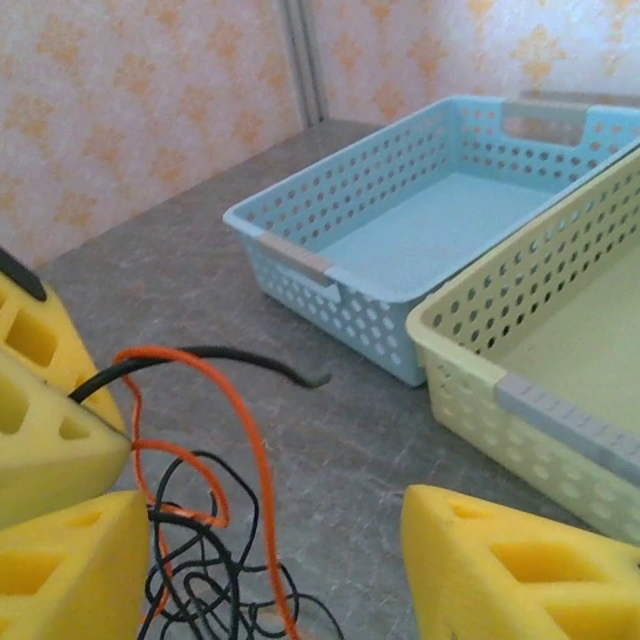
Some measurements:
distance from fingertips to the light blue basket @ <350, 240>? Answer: Roughly 43.7 cm
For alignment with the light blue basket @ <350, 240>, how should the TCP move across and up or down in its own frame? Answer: Right 7.7 cm, down 8.5 cm
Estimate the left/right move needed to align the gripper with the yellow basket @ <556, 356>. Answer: Right 18.5 cm
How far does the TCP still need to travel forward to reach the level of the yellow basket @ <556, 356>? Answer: Roughly 22.1 cm
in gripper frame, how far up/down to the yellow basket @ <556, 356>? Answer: Down 9.8 cm
